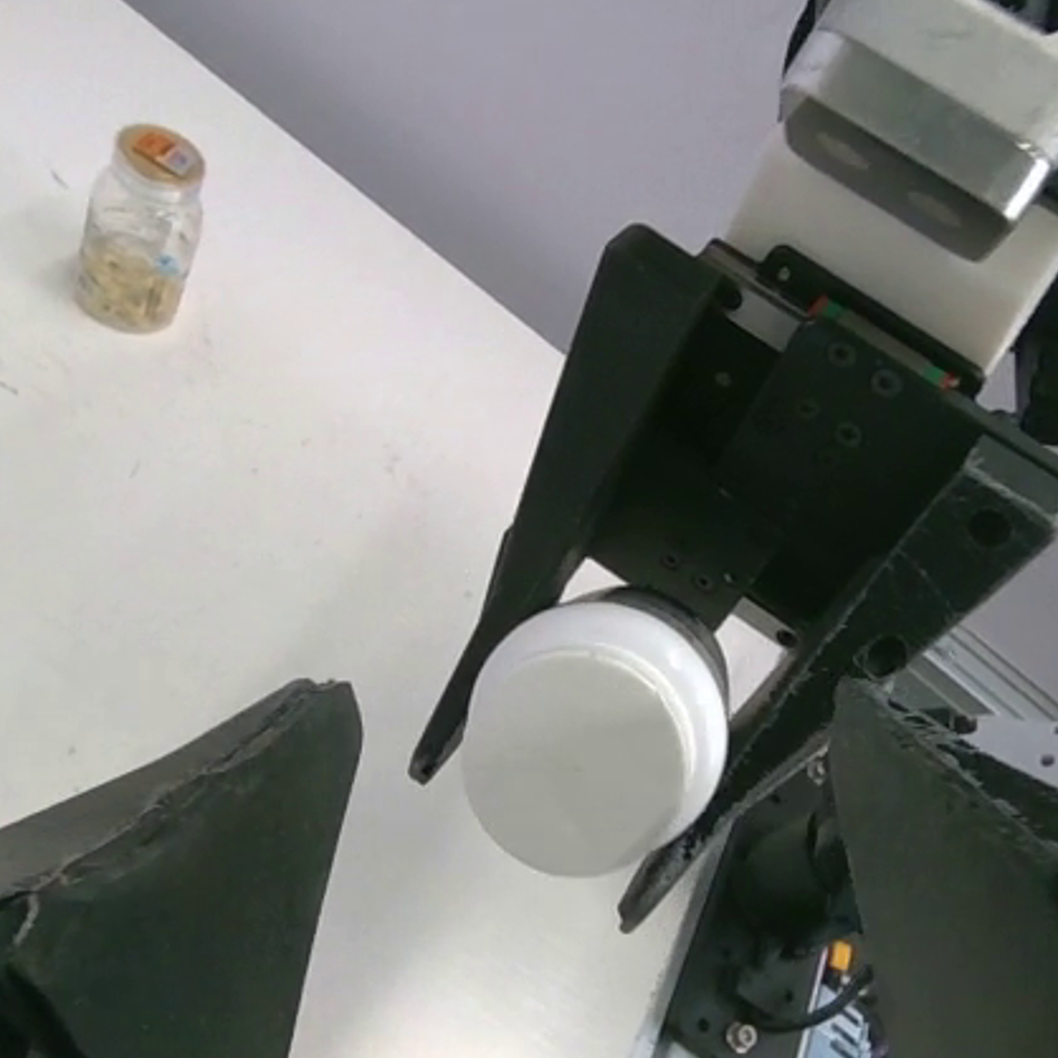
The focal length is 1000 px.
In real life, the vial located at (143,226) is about 4.0 inches long.
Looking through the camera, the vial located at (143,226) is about 18.3 inches away.
